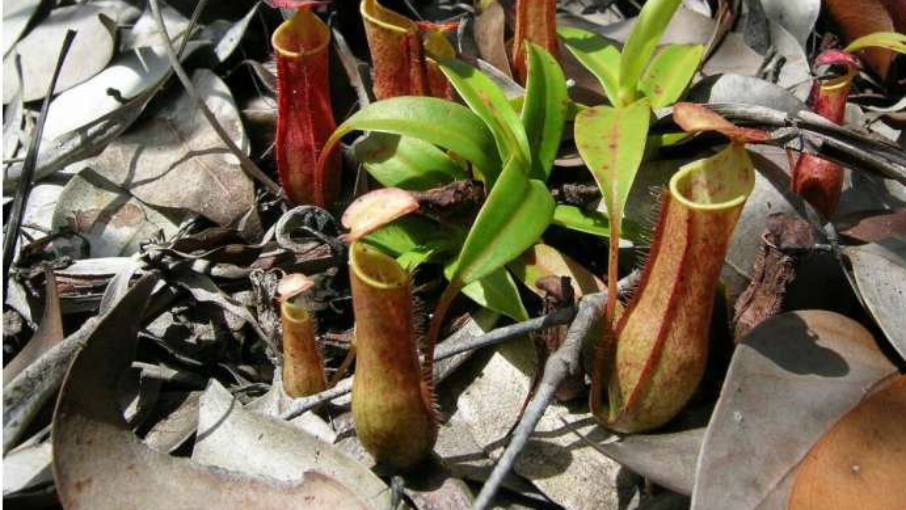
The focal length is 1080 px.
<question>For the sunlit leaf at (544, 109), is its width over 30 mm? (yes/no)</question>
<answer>no</answer>
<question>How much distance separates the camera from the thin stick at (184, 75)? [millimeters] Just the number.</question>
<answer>301</answer>
